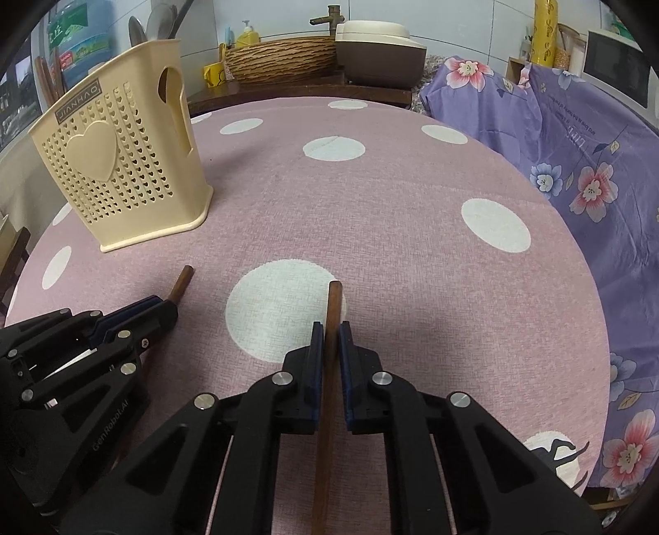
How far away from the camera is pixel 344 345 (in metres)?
0.103

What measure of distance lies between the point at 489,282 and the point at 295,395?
0.142 m

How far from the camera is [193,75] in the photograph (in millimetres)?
673

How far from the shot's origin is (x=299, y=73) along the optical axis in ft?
1.854

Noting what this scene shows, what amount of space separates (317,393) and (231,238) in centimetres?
13.9

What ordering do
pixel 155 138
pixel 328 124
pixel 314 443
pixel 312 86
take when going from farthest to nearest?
pixel 312 86
pixel 328 124
pixel 155 138
pixel 314 443

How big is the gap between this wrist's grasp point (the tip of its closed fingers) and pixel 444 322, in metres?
0.064

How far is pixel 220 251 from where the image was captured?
171mm

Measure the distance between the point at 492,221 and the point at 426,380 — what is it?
15.3 centimetres

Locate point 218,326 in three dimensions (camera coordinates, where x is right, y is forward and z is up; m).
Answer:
(-0.065, 0.134, -0.035)

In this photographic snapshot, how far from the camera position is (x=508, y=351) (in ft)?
0.378

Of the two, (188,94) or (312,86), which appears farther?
(188,94)

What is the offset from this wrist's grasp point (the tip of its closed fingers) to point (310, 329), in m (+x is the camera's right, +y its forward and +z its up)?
(-0.012, 0.004, 0.002)

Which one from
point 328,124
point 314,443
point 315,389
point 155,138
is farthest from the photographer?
point 328,124

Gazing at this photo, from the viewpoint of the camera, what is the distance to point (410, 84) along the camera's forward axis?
495 millimetres

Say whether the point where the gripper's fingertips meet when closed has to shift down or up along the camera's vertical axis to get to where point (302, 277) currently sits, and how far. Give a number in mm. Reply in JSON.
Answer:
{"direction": "up", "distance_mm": 29}

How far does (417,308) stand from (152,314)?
15.0cm

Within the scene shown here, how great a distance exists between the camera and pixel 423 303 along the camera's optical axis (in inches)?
5.50

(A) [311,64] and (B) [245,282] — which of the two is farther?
(A) [311,64]

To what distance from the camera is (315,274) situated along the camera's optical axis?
0.156 m

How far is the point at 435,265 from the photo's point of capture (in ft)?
0.516

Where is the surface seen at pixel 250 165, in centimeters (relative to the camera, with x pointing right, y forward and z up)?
(-8.6, 24.9, 10.8)

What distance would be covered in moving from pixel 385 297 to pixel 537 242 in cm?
15.9

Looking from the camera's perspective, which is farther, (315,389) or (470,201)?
(470,201)

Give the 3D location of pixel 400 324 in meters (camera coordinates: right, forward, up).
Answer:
(0.038, 0.133, -0.032)

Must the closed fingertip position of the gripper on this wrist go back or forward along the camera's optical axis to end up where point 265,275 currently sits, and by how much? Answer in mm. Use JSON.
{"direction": "forward", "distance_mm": 28}

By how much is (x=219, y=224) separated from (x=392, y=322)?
151 mm
